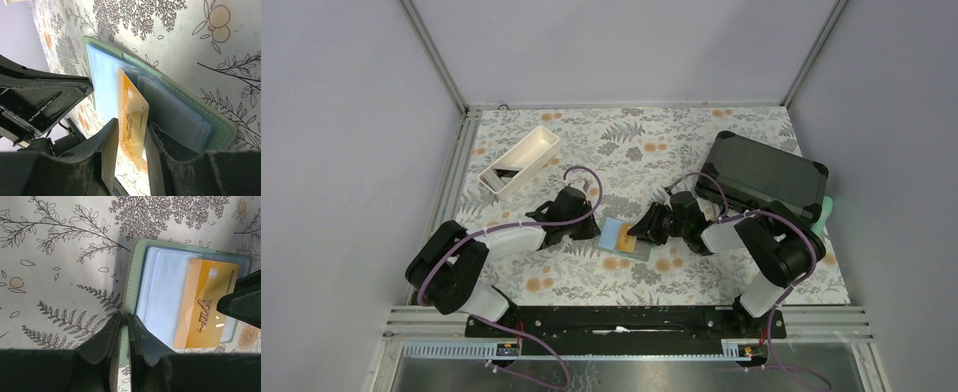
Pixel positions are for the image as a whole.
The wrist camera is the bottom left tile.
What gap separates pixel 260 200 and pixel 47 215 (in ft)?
0.69

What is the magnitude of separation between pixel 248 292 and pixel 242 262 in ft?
0.16

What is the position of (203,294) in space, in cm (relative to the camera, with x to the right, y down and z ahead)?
(6.6, 0.0, 17.8)

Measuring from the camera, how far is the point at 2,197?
110 mm

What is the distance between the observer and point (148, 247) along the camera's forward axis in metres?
0.15

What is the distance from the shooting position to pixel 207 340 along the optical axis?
0.19 m

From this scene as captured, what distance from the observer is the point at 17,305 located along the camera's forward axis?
12.8 cm

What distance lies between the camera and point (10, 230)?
11.5 centimetres

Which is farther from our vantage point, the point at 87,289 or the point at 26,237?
the point at 87,289

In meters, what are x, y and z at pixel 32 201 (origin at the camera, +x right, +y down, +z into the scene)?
(-0.059, -0.055, 0.116)

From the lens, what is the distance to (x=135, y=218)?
0.15 meters

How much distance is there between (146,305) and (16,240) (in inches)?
3.92

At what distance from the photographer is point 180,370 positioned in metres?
0.03

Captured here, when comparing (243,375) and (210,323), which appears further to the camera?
(210,323)

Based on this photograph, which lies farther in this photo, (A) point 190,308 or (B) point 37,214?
(A) point 190,308

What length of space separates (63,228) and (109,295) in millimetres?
59

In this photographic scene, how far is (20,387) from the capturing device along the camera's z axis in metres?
0.03
